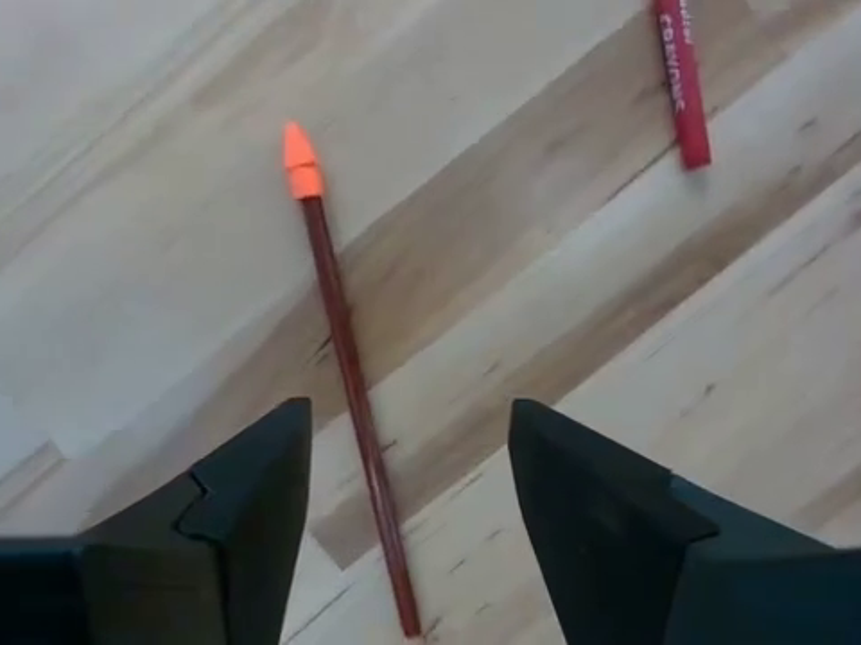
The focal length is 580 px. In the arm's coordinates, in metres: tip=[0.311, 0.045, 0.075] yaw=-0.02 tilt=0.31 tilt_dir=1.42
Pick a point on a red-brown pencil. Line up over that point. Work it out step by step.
Red-brown pencil: at (350, 387)
Going straight down, the gripper lands at: (388, 372)
Offset right in the picture ≈ -0.013 m
Offset up in the picture ≈ -0.004 m
Picture right, in the arm's axes = (cos(yaw), sin(yaw)) = (cos(-0.02), sin(-0.02)) = (1.000, -0.020)
Picture up, in the arm's axes = (-sin(yaw), cos(yaw)) = (0.020, 1.000)
Move = offset right * picture right + offset up * picture up = -0.013 * (1.000, -0.020) + (-0.004) * (0.020, 1.000) = (-0.013, -0.004) m
Target = tip + move = (0.311, 0.045) + (-0.013, -0.004) = (0.298, 0.041) m
Distance to move = sqrt((-0.013)^2 + (-0.004)^2) = 0.014 m
Already lined up (within 0.02 m)? 0.014 < 0.02, so yes
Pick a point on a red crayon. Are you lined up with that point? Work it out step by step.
Red crayon: at (682, 79)
Going straight down, the gripper lands at: (388, 372)
Offset right in the picture ≈ 0.098 m
Offset up in the picture ≈ 0.098 m
Picture right, in the arm's axes = (cos(yaw), sin(yaw)) = (cos(-0.02), sin(-0.02)) = (1.000, -0.020)
Picture up, in the arm's axes = (-sin(yaw), cos(yaw)) = (0.020, 1.000)
Move = offset right * picture right + offset up * picture up = 0.098 * (1.000, -0.020) + 0.098 * (0.020, 1.000) = (0.100, 0.096) m
Target = tip + move = (0.311, 0.045) + (0.100, 0.096) = (0.411, 0.141) m
Distance to move = sqrt(0.100^2 + 0.096^2) = 0.139 m
Lined up (within 0.02 m)? 0.139 >= 0.02, so no
